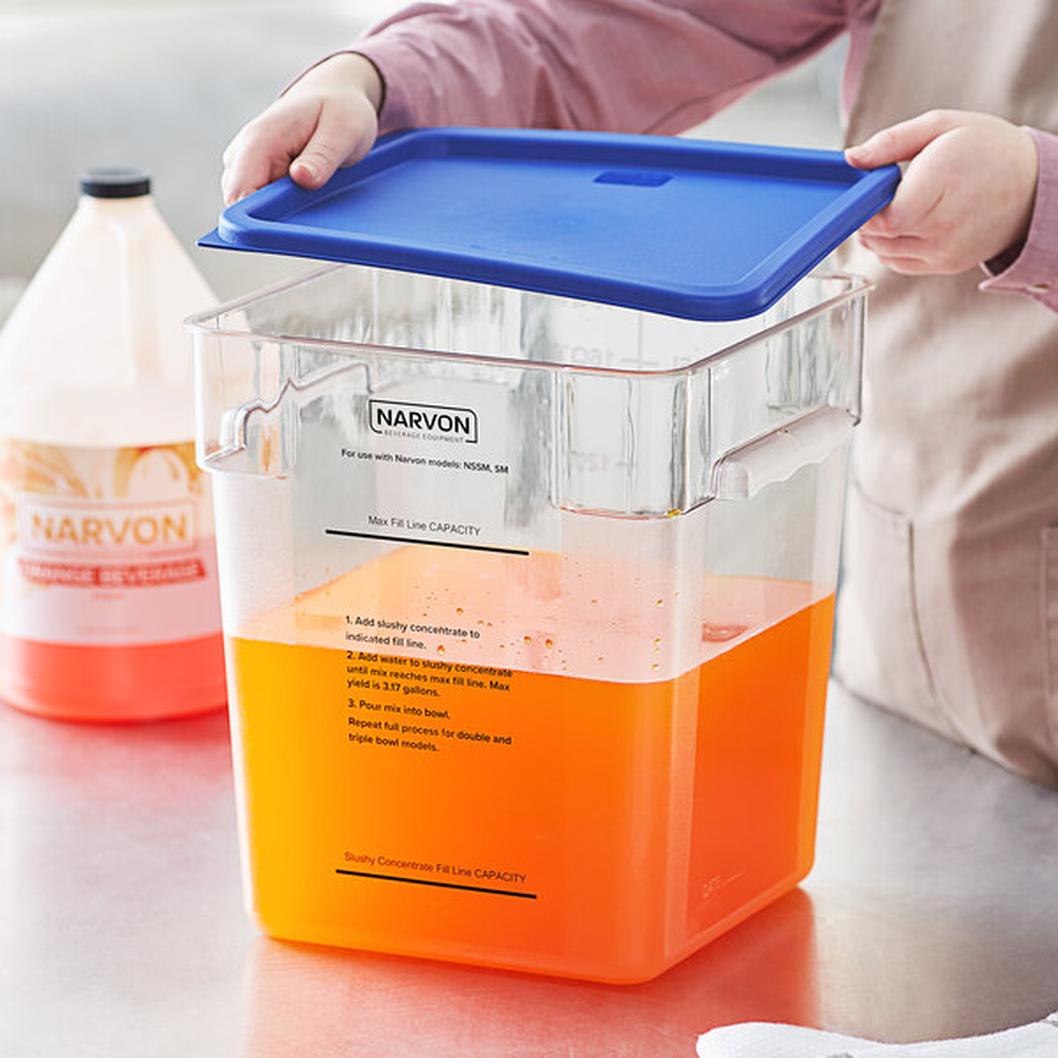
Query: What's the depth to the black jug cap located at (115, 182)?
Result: It's 164.4 cm away.
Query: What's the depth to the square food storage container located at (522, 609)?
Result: It's 130.1 cm away.
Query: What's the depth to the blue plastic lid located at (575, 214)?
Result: It's 132.8 cm away.
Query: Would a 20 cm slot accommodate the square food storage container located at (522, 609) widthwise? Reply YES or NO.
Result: NO
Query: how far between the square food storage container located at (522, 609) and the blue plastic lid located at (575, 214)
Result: Around 19.3 cm.
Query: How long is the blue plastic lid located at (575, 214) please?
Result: That's around 30.7 cm.
